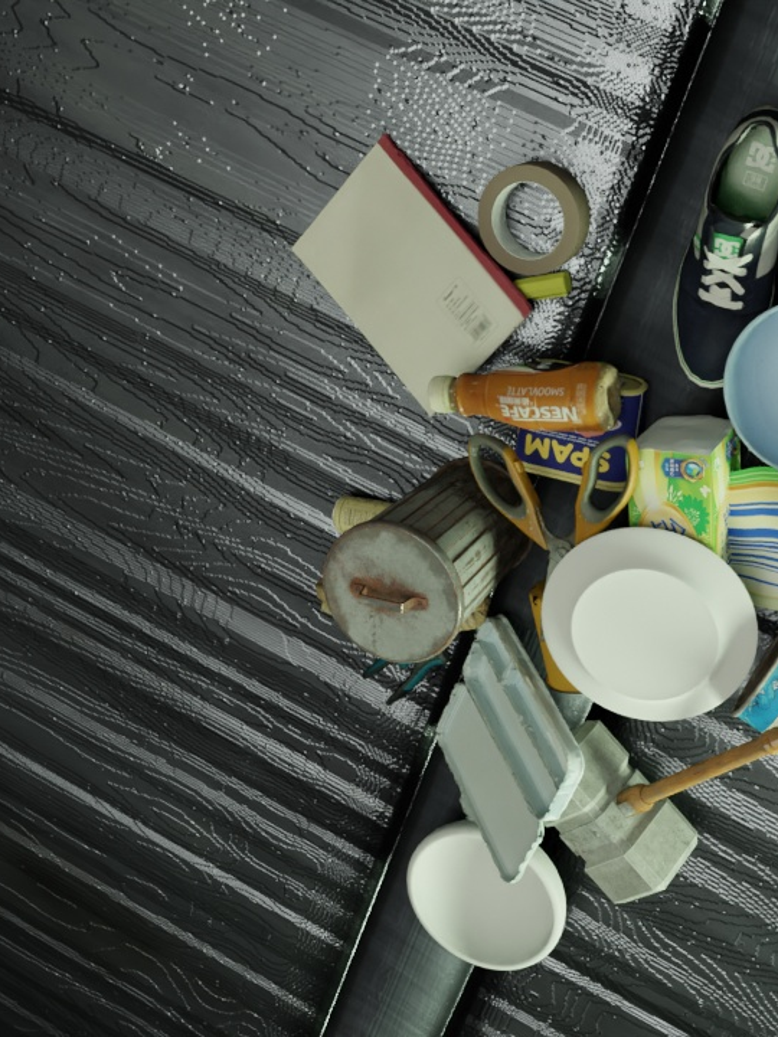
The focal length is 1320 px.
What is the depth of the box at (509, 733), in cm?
128.8
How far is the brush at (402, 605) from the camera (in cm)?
131.9
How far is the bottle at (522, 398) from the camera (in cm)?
113.0
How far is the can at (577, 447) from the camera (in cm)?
118.5
